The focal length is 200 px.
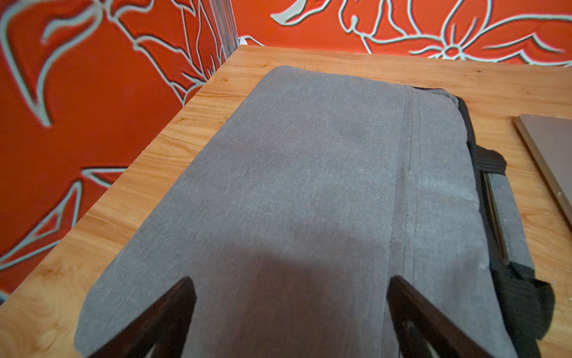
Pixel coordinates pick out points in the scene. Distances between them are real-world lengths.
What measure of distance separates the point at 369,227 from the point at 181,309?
0.469 ft

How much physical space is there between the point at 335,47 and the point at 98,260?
0.54 meters

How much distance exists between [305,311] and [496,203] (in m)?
0.22

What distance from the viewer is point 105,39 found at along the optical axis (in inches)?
10.17

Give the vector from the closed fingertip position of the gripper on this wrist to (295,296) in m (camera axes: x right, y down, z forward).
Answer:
(0.006, 0.034, 0.053)

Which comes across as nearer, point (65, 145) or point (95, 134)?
point (65, 145)

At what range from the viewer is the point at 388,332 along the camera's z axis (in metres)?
0.13

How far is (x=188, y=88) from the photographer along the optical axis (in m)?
0.40

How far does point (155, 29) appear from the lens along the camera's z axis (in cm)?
31.9

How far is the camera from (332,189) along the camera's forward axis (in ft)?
0.64

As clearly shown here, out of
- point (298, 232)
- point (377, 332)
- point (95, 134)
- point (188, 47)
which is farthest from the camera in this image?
point (188, 47)

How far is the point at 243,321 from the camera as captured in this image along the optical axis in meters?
0.14

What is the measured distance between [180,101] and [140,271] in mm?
313

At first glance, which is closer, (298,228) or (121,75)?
(298,228)

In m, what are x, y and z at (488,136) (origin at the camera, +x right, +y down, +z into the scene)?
(0.273, -0.049, 0.271)

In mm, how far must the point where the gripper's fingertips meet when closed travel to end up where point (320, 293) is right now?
66

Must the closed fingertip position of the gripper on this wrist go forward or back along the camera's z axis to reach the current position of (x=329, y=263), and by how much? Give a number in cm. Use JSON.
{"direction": "forward", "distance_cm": 6.2}

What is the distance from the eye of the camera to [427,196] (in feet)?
0.60

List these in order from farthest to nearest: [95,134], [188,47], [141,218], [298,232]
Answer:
[188,47], [95,134], [141,218], [298,232]

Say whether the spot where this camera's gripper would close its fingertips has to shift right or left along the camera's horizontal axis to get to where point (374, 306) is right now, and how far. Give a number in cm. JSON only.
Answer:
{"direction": "right", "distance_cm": 6.0}

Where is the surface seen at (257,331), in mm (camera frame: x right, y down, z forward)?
(-20, 101, 138)

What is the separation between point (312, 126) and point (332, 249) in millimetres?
149

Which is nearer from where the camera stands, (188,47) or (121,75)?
(121,75)

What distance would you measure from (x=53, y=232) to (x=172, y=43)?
0.31 meters

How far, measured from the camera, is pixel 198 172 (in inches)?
8.76

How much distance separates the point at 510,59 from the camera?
400 mm

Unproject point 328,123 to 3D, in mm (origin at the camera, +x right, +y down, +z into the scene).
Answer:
(53, -62, 259)
